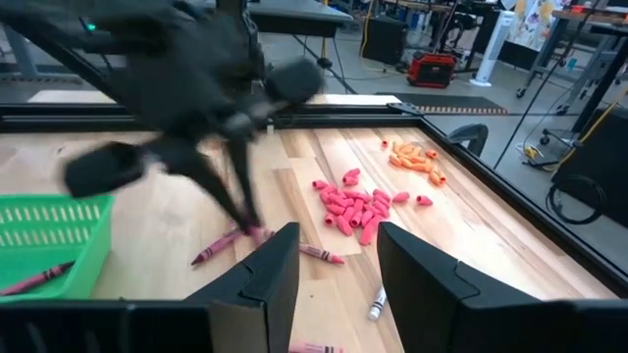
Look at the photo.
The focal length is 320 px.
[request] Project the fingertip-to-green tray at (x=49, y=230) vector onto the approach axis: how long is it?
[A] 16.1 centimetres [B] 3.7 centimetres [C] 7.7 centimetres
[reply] [A]
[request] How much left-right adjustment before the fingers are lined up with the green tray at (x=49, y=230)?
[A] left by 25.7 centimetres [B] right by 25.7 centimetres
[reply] [A]
